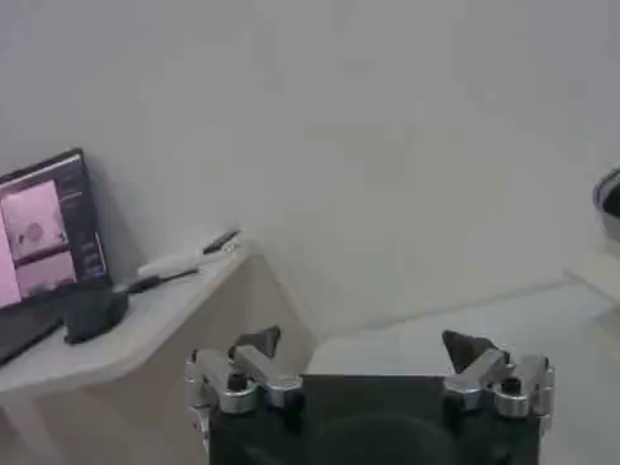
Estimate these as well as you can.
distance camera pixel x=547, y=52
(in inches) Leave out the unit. 21.5
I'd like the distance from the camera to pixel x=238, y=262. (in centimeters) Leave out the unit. 67.1
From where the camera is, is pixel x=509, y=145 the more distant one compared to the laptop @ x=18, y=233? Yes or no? no
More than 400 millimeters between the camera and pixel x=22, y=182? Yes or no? yes
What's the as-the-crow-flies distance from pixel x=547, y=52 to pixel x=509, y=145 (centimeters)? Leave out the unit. 13.3
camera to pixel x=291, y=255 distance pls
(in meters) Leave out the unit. 0.730
